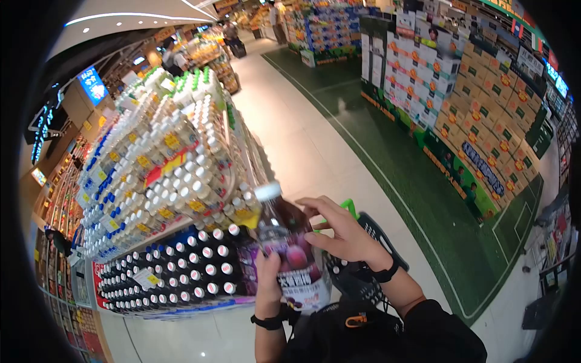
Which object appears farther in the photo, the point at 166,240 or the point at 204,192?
the point at 166,240

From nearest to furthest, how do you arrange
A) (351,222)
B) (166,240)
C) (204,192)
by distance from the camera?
(351,222) → (204,192) → (166,240)

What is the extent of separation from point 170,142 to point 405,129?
8.137 ft

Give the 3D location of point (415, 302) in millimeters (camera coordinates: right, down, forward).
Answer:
(253, 262, 286)

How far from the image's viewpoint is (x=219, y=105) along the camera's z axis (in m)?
1.155

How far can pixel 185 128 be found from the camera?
0.637m

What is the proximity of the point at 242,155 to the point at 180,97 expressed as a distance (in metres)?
0.627

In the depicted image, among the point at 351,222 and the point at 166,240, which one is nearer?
the point at 351,222

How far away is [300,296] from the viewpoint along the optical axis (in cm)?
25.8

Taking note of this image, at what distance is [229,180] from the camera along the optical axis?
808mm

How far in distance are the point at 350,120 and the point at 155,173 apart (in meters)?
2.445

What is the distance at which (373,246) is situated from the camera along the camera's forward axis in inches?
11.33

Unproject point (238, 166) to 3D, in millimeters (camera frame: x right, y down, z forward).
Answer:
(-356, -97, 1019)

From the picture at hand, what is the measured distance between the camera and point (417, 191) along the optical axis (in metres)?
1.725

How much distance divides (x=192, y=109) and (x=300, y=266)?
117.1cm

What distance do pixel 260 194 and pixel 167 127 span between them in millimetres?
645

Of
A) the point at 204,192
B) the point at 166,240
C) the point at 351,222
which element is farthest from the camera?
the point at 166,240

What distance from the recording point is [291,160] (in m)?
2.171

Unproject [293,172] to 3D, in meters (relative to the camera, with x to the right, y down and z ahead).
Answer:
(-0.086, -0.118, 2.055)

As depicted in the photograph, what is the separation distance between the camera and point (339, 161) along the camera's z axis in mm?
2126

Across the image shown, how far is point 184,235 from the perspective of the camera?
1.001 metres

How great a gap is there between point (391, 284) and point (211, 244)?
0.699 m

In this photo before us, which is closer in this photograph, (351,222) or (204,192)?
(351,222)
